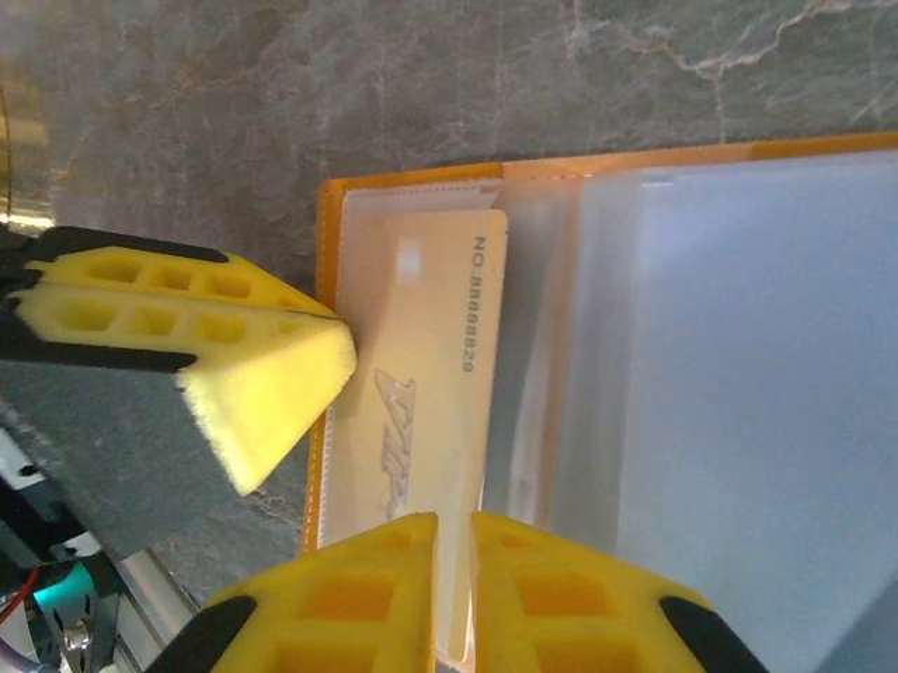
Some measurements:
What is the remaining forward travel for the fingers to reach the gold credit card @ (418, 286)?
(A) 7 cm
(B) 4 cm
B
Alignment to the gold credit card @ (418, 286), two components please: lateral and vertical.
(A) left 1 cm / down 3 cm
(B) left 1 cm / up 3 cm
B
